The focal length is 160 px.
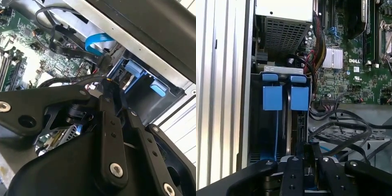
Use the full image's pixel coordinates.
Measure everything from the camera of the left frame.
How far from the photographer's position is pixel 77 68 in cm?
31.8

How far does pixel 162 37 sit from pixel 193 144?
32.9cm

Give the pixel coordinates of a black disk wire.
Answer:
[63,81]

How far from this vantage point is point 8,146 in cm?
6.8

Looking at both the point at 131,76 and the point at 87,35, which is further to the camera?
the point at 87,35

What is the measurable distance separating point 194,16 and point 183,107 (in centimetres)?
7.7

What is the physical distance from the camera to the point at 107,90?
0.14 m

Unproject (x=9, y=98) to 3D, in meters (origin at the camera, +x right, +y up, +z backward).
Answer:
(-0.042, 0.000, -0.078)

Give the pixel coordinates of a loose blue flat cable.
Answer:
(99,37)

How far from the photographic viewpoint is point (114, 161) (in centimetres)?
6.9

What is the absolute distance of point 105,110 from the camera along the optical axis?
106 mm

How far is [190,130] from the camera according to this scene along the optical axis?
1.130 feet

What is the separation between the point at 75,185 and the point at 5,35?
352mm

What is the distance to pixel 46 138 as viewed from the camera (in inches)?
16.90

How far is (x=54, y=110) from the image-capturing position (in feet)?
0.31

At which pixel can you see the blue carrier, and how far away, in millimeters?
[135,67], 155 millimeters

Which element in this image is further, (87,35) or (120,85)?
(87,35)

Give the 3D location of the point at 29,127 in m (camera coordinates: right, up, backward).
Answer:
(-0.030, -0.013, -0.072)

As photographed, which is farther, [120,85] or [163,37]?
[120,85]
